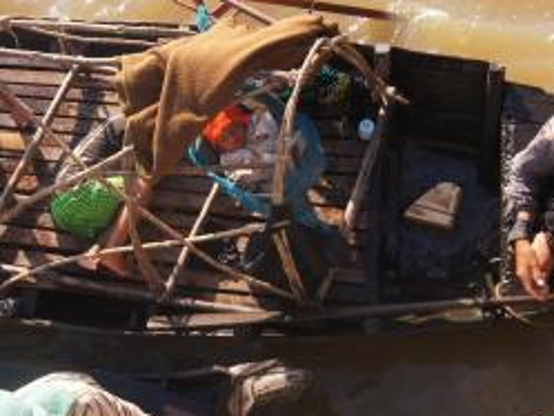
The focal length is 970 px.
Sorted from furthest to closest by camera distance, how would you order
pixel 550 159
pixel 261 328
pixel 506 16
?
pixel 506 16, pixel 261 328, pixel 550 159

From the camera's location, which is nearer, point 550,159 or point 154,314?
point 550,159

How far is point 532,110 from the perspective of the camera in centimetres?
572

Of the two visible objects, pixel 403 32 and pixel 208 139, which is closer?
pixel 208 139

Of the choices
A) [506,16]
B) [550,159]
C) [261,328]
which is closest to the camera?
[550,159]

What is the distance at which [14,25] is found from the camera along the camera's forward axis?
597 cm

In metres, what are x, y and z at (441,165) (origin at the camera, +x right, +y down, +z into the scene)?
(1.01, -0.26, 6.03)

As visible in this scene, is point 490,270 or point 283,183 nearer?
point 283,183

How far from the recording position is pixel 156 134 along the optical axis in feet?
14.1

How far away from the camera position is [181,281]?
5.79 meters

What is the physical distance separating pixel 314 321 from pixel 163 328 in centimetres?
89

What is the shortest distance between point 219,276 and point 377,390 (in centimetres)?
135

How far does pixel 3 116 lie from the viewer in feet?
21.2

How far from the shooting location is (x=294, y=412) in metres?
6.19

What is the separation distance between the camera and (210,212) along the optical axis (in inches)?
234

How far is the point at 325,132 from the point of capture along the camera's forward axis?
19.9ft

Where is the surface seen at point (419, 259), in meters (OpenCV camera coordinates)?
(0.84, 0.30, 5.84)

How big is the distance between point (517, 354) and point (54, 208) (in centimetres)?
307

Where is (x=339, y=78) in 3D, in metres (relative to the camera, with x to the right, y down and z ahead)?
(0.37, -0.78, 5.89)

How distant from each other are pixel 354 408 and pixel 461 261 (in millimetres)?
1247

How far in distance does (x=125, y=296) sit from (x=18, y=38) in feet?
7.33

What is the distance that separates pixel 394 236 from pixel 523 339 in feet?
3.81

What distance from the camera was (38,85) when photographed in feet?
21.5
